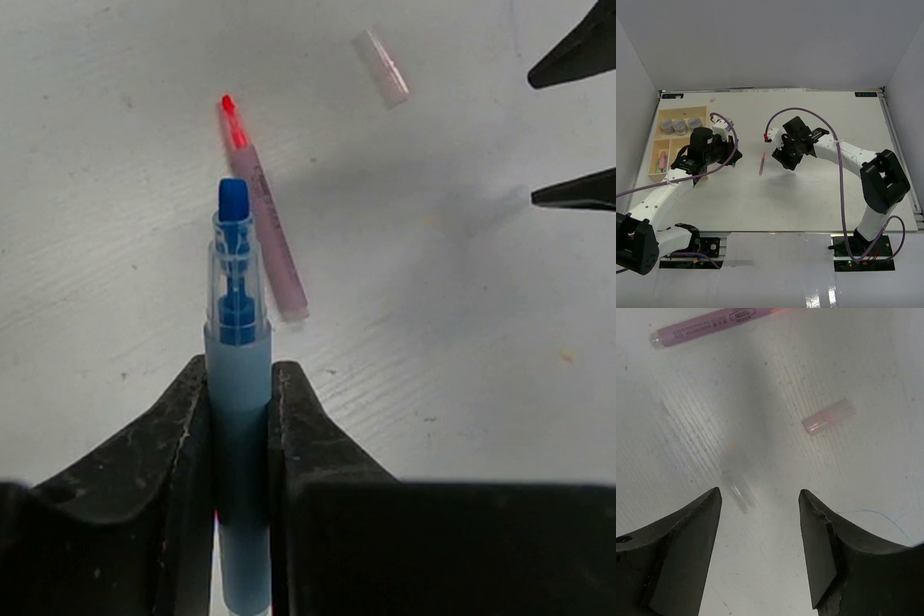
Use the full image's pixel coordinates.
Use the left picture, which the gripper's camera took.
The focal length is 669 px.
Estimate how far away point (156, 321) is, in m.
0.284
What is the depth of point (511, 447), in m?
0.338
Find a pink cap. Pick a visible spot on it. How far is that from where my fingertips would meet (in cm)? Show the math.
Where the fingertips would meet: pixel (248, 375), depth ≈ 14.9 cm
Pink cap: pixel (384, 68), depth ≈ 33.3 cm
Forward = object depth − fingertip depth = 33.3 − 14.9 = 18.4 cm
Right of the fingertips ≈ 6.1 cm
Down from the fingertips ≈ -13.2 cm
Total distance = √(forward² + right² + down²) = √(18.4² + 6.1² + (-13.2)²) = 23.5 cm
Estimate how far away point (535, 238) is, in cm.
35.5
